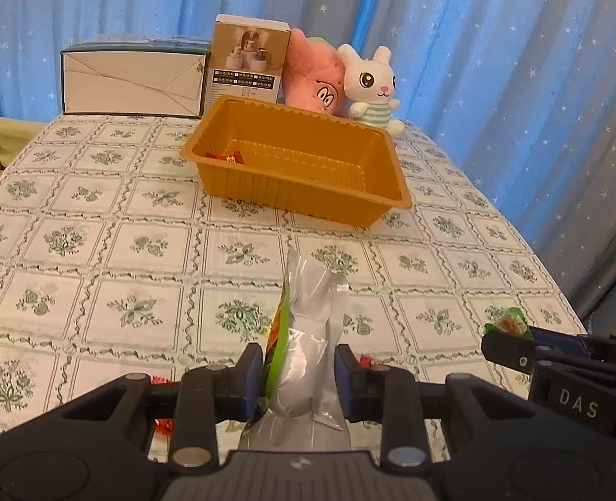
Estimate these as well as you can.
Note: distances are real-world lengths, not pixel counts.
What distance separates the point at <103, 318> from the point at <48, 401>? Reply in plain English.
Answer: As the crow flies, the point at <103, 318> to the point at <48, 401> is 9.2 cm.
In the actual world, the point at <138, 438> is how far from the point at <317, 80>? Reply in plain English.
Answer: The point at <138, 438> and the point at <317, 80> are 68.2 cm apart.
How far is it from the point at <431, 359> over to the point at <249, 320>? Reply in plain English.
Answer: The segment joining the point at <431, 359> and the point at <249, 320> has a length of 17.8 cm.
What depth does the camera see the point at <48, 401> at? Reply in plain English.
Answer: From the lens, the point at <48, 401> is about 21.1 cm away.
